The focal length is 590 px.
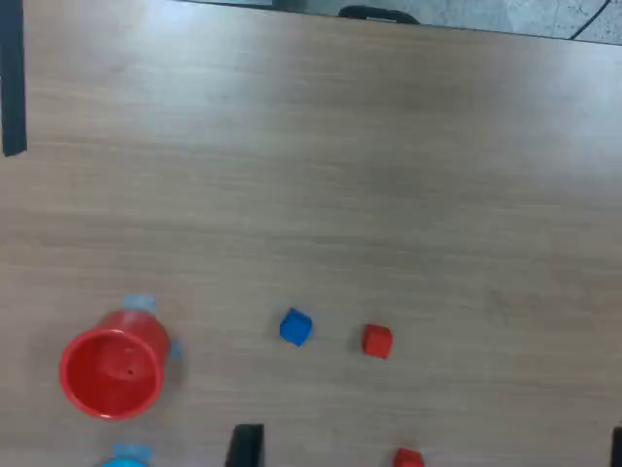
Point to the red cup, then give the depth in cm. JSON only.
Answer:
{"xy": [112, 370], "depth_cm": 63.5}

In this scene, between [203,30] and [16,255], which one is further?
[16,255]

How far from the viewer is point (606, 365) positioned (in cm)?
66.3

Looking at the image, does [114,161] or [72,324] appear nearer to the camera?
[114,161]

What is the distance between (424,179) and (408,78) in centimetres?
10.1

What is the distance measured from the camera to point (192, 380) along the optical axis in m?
0.649

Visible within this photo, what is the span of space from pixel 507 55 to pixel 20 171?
0.486 metres

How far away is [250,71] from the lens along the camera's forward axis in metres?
0.572

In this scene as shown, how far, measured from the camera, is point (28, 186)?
23.27 inches

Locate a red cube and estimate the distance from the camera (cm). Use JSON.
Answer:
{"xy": [378, 341], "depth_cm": 61.8}

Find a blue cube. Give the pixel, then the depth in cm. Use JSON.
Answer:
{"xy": [296, 328], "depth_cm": 60.8}

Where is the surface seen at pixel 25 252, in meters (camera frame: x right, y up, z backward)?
(-0.288, -0.017, -0.607)

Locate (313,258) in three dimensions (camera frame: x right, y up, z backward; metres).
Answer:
(0.003, -0.024, -0.620)

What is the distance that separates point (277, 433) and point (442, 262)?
26.5 centimetres

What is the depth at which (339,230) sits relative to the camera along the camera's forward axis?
0.614 m

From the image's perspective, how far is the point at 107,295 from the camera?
622 millimetres

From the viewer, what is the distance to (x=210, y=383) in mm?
650

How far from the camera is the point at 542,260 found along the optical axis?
63.0 centimetres

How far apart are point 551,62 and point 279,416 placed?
463 millimetres
